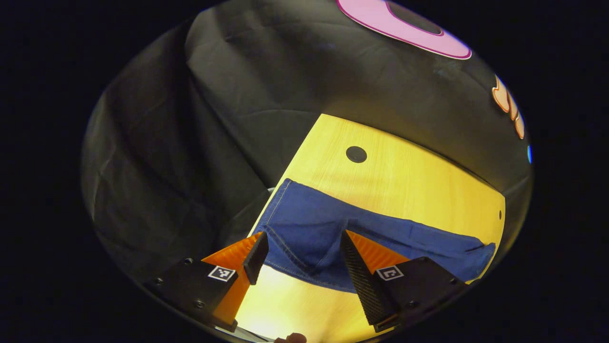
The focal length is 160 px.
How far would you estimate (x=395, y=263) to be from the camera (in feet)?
0.253

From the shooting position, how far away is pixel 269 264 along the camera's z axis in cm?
16.9

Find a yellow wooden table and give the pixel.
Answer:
[405,176]

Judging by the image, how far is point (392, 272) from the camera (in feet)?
0.201

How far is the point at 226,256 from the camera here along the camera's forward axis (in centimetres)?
9.0
